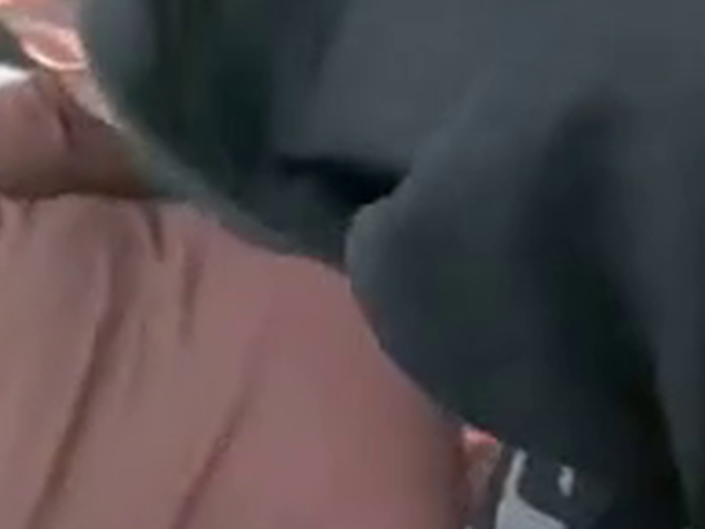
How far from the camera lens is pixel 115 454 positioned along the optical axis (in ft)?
2.000

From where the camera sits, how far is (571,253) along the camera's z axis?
8.8 centimetres

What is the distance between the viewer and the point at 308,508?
24.06 inches

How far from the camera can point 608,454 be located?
91 mm
